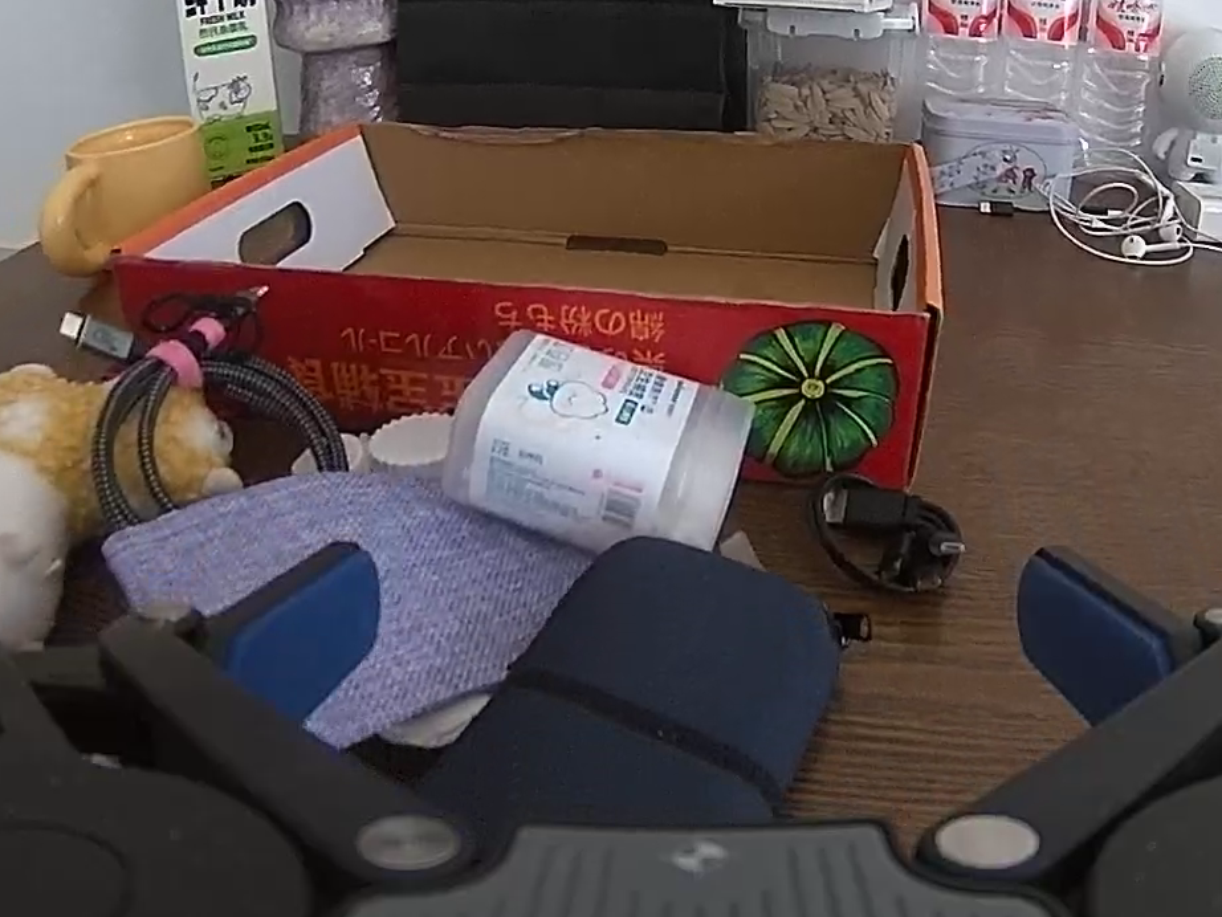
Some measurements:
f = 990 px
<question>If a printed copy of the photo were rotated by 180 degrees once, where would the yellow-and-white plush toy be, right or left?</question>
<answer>right</answer>
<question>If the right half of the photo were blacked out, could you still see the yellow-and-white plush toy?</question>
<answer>yes</answer>
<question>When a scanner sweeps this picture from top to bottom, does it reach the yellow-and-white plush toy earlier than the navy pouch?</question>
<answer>yes</answer>
